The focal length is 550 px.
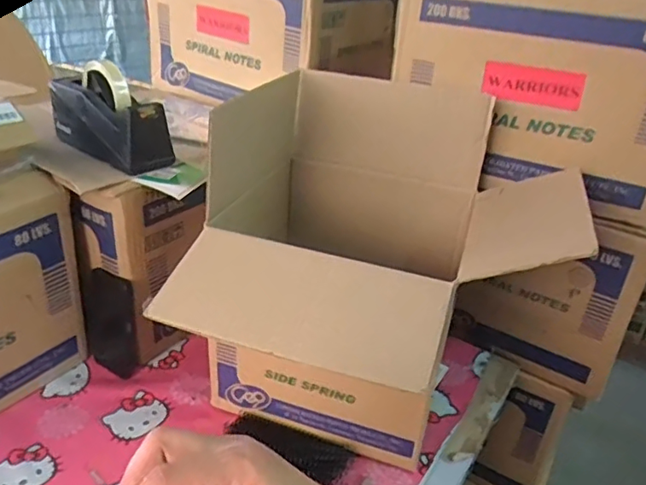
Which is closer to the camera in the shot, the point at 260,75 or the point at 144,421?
the point at 144,421

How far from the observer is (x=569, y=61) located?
77.0cm

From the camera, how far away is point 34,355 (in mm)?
779

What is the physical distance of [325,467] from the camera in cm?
71.3

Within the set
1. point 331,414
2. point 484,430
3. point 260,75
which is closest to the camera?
point 331,414

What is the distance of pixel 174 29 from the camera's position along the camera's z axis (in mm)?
1068

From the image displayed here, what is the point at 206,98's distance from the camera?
1.096 m

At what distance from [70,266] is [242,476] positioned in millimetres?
599

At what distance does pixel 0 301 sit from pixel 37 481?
8.86 inches

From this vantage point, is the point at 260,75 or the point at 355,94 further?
the point at 260,75

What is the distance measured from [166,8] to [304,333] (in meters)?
0.787

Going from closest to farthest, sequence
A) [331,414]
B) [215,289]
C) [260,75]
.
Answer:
1. [215,289]
2. [331,414]
3. [260,75]

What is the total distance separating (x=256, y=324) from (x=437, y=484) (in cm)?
36.3

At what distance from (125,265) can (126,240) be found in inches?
1.53

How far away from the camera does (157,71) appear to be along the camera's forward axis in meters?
1.137

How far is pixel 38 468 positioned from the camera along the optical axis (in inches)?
27.17

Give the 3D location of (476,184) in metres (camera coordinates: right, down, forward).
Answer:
(0.227, -0.085, 0.819)

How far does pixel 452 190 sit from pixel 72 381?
637 mm

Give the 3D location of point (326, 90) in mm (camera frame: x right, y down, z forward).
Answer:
(5, -229, 837)

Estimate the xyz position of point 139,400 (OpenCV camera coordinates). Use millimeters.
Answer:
(-264, 227, 799)

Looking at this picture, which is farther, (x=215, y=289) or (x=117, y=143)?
(x=117, y=143)

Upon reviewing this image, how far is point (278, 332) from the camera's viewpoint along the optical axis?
0.554 meters

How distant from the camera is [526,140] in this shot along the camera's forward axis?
0.798 metres
